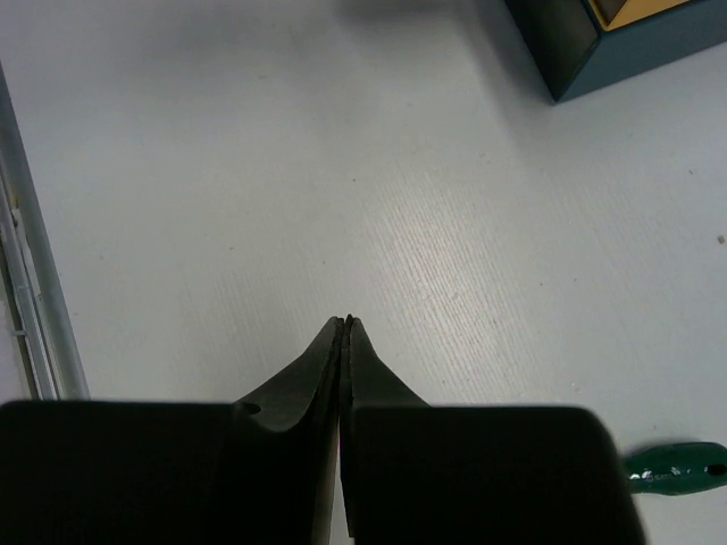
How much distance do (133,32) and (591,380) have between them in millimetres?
459

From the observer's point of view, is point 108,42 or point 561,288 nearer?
point 561,288

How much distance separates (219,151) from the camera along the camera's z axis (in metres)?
0.353

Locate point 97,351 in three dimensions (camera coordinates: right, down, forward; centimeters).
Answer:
(-20.0, 5.4, 33.1)

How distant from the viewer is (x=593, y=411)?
0.313 metres

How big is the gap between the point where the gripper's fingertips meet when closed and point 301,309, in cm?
18.6

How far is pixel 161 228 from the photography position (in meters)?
0.344

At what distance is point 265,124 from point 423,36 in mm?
148

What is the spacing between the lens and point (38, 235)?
0.347m

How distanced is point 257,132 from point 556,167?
23.6cm

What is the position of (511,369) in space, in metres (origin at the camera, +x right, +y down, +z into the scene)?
(0.106, 0.065, 0.319)

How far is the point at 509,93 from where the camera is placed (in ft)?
1.153

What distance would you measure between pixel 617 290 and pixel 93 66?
1.493 ft

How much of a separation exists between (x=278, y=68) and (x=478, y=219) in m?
0.203

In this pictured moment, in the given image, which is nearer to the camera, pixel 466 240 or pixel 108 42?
pixel 466 240

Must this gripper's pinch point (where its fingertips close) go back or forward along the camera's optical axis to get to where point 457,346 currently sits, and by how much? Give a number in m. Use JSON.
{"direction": "forward", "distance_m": 0.174}

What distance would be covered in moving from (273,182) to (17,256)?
0.684ft

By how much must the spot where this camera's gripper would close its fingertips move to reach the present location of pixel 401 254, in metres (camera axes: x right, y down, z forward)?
(0.035, -0.035, 0.185)

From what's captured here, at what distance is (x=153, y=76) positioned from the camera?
36.5cm

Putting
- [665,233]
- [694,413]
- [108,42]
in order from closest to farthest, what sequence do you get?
[694,413], [665,233], [108,42]

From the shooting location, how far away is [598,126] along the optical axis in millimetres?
345

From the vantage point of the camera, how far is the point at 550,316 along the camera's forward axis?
32.4 centimetres

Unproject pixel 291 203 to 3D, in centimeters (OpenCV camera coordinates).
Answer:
(-5.6, -5.8, 34.4)

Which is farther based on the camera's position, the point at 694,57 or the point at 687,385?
the point at 694,57

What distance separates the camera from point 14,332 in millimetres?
333

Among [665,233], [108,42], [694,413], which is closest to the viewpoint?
[694,413]

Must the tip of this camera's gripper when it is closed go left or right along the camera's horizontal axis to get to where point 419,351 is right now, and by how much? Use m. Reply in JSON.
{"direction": "right", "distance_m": 0.047}
